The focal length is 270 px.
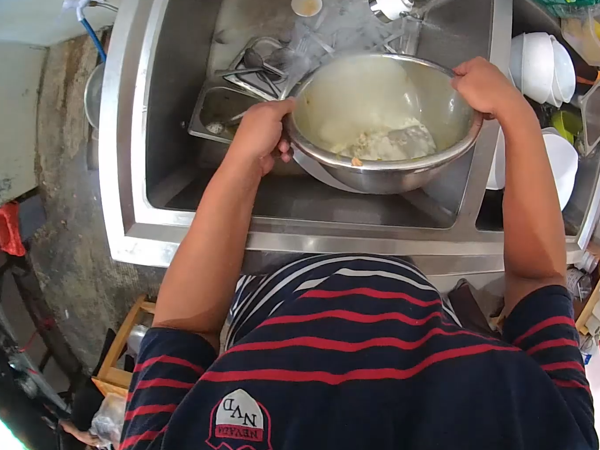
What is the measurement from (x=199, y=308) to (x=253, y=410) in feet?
0.52

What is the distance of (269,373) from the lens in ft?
0.61

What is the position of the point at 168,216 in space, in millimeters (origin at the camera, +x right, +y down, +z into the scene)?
(-194, -10, 364)

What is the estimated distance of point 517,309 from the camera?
0.25 meters

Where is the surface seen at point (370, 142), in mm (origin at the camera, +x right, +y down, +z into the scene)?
(114, -137, 423)

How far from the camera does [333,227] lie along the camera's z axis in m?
0.39

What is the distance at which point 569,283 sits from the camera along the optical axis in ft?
3.70

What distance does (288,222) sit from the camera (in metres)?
0.39

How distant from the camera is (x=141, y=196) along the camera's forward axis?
1.140ft

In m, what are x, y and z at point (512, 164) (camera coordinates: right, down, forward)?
(0.245, -0.070, 0.238)

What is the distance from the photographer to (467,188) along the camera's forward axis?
0.39 metres

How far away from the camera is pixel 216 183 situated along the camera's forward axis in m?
0.30

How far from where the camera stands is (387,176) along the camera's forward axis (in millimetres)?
374
